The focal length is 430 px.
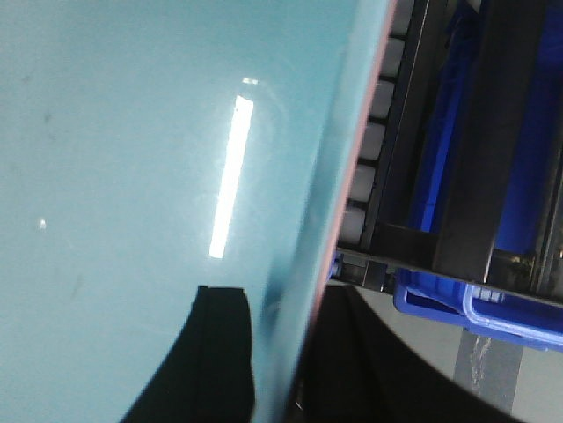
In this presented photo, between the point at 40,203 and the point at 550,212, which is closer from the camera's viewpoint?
the point at 40,203

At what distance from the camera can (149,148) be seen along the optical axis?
173 mm

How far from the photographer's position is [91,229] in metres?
0.176

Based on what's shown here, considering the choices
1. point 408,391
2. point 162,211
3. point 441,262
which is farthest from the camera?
point 441,262

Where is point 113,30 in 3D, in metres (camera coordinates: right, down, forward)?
(-0.073, -0.073, 0.192)

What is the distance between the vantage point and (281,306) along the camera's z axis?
0.338 ft

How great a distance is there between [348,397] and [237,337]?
0.026 meters

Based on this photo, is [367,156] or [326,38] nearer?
[326,38]

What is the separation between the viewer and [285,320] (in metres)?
0.099

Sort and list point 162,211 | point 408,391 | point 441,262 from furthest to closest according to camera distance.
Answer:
point 441,262
point 162,211
point 408,391

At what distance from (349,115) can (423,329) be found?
0.927m

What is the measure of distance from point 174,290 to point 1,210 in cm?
8.1

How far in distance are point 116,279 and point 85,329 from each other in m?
0.025

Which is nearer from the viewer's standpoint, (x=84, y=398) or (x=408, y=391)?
(x=408, y=391)

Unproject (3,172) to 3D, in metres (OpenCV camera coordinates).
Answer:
(-0.120, -0.011, 0.190)

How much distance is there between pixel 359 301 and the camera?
10.4cm

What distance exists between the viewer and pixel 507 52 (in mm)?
293

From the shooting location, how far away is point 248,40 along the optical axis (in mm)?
184

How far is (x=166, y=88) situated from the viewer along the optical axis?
0.177 m

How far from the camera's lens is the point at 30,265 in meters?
0.182

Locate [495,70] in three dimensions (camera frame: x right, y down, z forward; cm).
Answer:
(14.4, -8.4, 29.4)

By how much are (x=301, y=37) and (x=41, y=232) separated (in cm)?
13.4

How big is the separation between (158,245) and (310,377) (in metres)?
0.110
